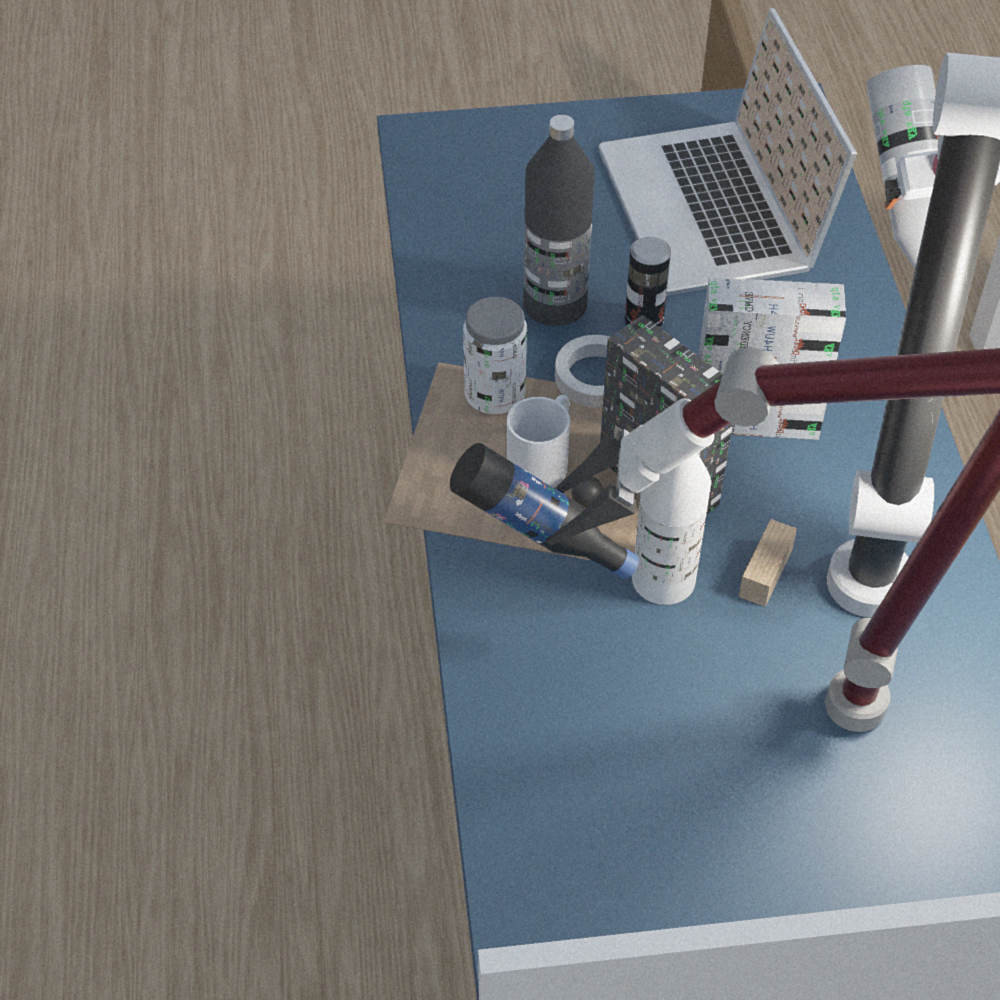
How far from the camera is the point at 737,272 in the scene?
2.383 metres

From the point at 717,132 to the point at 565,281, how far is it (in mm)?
464

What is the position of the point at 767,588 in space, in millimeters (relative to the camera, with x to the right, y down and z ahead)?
(313, 104, 2016)

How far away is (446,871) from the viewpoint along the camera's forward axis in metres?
2.743

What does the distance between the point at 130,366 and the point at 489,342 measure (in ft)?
4.894

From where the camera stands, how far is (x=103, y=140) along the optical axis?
3.864 metres

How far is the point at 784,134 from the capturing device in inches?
95.57

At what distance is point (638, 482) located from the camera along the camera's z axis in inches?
68.66

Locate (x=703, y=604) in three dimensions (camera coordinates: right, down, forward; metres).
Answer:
(0.242, 0.124, 2.046)

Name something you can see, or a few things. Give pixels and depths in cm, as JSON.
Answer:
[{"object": "bottle", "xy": [671, 533], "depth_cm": 193.6}]

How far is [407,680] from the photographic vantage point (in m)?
2.968

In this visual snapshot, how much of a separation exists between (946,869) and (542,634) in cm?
52.1

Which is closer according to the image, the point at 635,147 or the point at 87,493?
the point at 635,147

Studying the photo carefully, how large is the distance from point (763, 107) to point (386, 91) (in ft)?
5.462

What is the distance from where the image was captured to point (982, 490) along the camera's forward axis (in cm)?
159.8

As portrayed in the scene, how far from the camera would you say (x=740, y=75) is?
3.391 metres

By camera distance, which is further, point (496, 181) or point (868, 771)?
point (496, 181)
